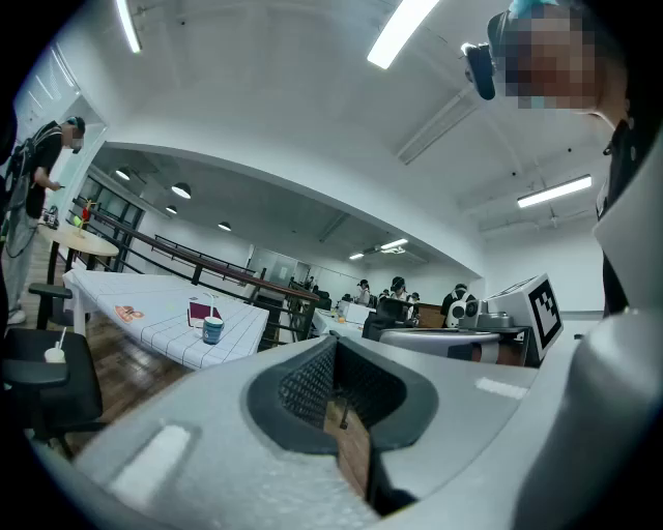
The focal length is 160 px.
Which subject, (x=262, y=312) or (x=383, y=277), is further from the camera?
(x=383, y=277)

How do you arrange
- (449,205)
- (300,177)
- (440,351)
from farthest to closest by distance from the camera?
(449,205) → (300,177) → (440,351)

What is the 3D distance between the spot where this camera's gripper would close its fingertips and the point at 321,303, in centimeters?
312.3

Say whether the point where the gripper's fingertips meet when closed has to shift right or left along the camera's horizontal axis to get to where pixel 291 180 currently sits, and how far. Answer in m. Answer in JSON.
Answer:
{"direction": "left", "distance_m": 0.480}

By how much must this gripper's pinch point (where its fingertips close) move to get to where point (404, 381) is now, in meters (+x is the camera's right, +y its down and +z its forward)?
(0.022, -0.003, -0.057)

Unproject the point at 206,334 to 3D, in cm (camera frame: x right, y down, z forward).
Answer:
(-45.8, 26.5, 44.5)

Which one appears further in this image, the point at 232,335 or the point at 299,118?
the point at 299,118

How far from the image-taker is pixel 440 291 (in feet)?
11.850

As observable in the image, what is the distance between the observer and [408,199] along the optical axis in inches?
85.88

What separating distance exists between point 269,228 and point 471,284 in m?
5.976

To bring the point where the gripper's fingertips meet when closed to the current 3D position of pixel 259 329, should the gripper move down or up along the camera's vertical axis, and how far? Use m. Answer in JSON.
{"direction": "down", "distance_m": 0.334}

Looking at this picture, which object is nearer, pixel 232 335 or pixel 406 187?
pixel 232 335

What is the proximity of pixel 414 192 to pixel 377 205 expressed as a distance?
0.893m

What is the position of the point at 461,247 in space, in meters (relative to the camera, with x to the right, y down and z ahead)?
(2.394, -0.263, 2.442)

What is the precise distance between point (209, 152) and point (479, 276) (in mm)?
5036

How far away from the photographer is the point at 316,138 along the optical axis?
6.062 feet

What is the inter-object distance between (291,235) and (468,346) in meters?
5.444

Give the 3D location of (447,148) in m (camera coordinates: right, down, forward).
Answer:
(1.721, -1.723, 1.745)

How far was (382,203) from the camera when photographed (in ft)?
6.532

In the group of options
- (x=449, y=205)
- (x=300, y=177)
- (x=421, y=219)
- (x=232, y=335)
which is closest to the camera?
(x=232, y=335)

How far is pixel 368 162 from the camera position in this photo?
2.051 metres

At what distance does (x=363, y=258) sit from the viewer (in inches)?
221.87

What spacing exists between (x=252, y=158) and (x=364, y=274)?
4.892 m

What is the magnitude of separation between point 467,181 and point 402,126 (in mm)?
1527

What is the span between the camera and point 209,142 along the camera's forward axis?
4.507ft

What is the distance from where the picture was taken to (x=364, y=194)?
6.311 feet

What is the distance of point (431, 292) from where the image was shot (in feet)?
12.669
